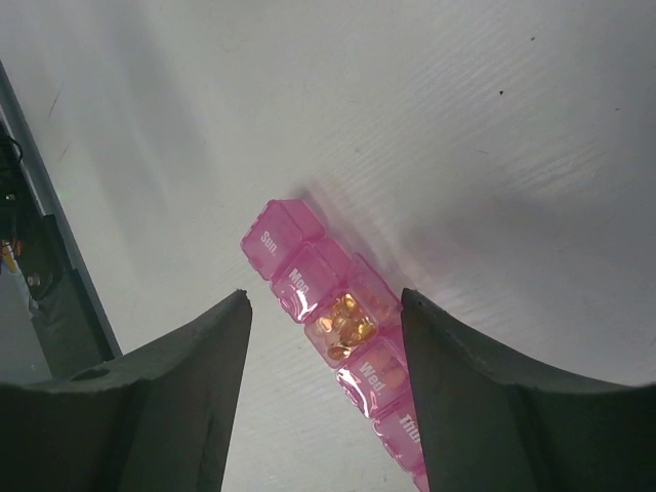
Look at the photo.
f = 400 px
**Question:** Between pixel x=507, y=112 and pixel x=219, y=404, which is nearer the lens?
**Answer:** That would be pixel x=219, y=404.

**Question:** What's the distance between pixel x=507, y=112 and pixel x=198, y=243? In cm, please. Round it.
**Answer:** About 21 centimeters.

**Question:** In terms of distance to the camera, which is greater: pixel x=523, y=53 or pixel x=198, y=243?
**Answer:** Pixel x=198, y=243 sits farther back.

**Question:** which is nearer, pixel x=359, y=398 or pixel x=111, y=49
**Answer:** It's pixel x=359, y=398.

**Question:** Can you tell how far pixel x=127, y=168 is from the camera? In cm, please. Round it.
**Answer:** The camera is 31 centimeters from pixel x=127, y=168.

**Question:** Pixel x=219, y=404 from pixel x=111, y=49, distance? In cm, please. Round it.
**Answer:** The distance is about 30 centimeters.

